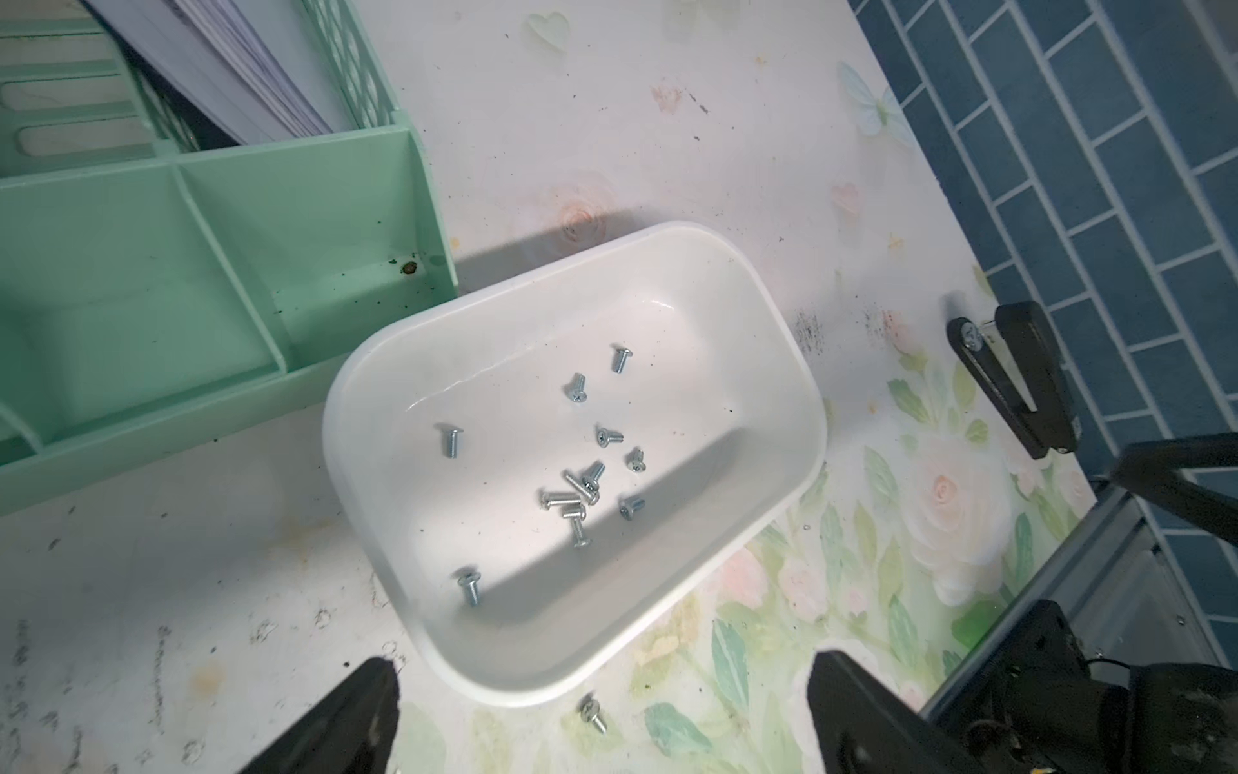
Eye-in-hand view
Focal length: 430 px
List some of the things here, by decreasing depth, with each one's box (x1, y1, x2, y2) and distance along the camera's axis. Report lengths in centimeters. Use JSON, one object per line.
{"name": "white plastic tray", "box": [324, 223, 826, 706], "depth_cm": 25.6}
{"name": "green plastic organizer", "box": [0, 0, 457, 513], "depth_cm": 19.0}
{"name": "white paper stack", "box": [90, 0, 357, 144], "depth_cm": 18.4}

